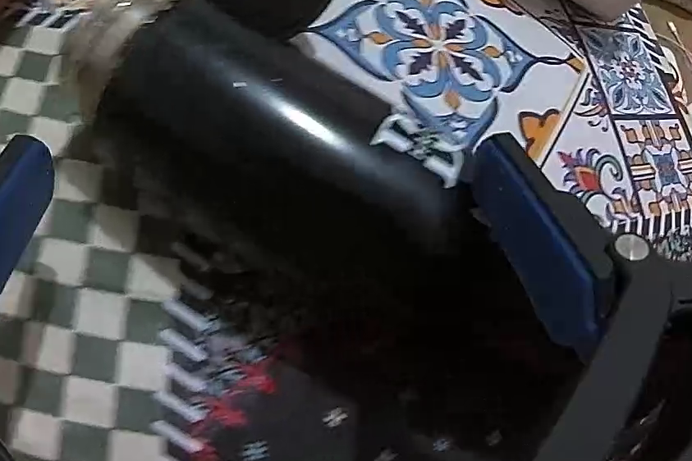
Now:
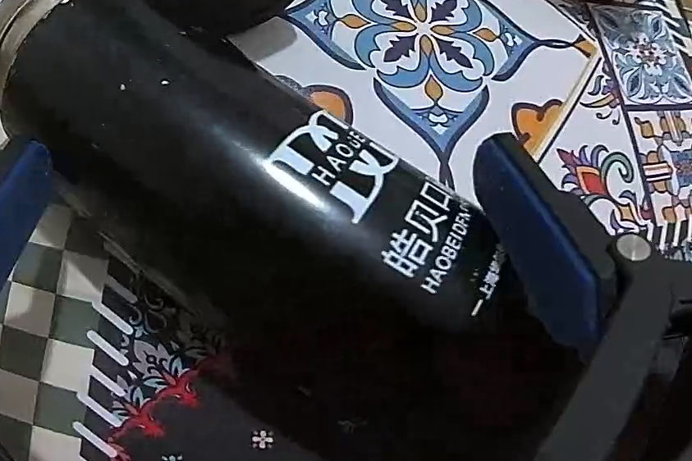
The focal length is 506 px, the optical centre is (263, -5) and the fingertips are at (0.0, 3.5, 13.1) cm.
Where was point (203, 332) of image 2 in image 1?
[275, 321]
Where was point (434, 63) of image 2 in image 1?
[451, 76]
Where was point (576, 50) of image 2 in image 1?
[568, 66]
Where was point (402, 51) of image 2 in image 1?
[422, 65]
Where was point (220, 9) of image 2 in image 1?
[266, 24]
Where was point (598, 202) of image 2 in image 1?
[594, 197]
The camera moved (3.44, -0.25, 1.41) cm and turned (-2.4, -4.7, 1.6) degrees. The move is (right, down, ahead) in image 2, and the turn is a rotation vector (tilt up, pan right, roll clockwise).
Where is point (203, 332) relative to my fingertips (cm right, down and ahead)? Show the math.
In image 1: (275, 321)
Lens distortion: too large to triangulate
Depth: about 12.3 cm
Right of the camera: about -1.8 cm
Down from the camera: about 9.8 cm
From the fingertips = (right, down, depth) - fingertips = (-1.8, 9.8, 12.3) - (0.0, 3.5, 13.1) = (-1.8, 6.3, -0.8) cm
Would closing now pinch that exact spot? no
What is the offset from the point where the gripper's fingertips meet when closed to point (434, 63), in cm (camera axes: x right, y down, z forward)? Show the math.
In image 1: (451, 76)
Lens distortion: small
Corrected for the turn = (451, 76) rotated by (2.4, 4.7, -1.6) degrees = (501, 51)
Disparity in x = 501 - 434 = 67 px
Pixels from centre = 501 - 263 = 238 px
Depth = (focal length * move right - pixels from centre * move ahead) / disparity = (506 * 3.44 - 238 * 1.41) / 67 = (1740.64 - 335.58) / 67 = 1405.06 / 67 = 21.0 cm
Right of the camera: about 7.4 cm
Down from the camera: about 2.9 cm
From the fingertips = (right, down, depth) - fingertips = (7.4, 2.9, 21.0) - (0.0, 3.5, 13.1) = (7.4, -0.6, 7.9) cm
Would closing now pinch that exact spot? no
